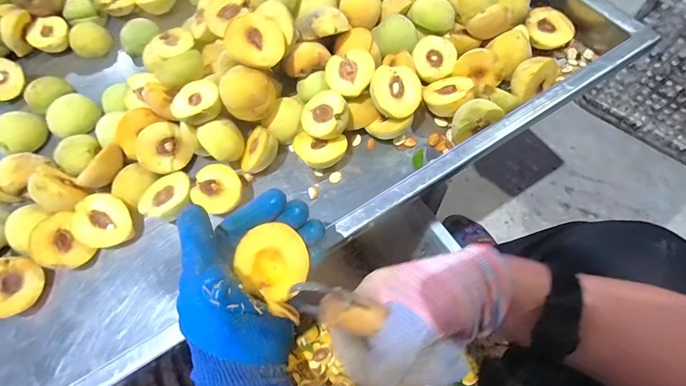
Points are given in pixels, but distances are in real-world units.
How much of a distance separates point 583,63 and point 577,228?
0.786 ft

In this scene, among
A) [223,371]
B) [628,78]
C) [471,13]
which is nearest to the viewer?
[223,371]

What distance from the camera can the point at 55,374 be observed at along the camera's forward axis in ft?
1.19

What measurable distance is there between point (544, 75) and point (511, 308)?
296mm

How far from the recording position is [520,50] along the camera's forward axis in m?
0.45

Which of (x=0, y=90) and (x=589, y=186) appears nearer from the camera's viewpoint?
(x=0, y=90)

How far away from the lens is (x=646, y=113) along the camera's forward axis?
32.69 inches

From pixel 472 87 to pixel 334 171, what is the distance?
0.19m

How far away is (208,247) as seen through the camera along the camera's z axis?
0.25 metres

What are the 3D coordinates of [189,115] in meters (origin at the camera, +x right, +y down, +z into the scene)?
(-0.171, -0.087, 0.404)

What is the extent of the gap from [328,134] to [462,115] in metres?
0.15

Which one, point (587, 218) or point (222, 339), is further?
point (587, 218)

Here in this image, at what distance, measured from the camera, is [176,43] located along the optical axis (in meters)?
0.50

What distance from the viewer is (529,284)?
10.22 inches

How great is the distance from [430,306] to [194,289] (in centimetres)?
15.4

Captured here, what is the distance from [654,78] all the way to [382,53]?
0.68m

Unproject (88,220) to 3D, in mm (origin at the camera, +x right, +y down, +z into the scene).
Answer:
(-284, 30, 402)

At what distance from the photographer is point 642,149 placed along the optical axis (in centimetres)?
87.8

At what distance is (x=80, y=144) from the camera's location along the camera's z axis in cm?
45.5

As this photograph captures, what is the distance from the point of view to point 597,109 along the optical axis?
900 mm

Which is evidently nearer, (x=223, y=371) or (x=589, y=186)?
(x=223, y=371)

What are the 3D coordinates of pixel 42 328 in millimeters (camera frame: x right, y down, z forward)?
(-321, 145, 387)

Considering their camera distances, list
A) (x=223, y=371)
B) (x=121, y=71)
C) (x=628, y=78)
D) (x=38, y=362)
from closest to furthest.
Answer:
(x=223, y=371) < (x=38, y=362) < (x=121, y=71) < (x=628, y=78)
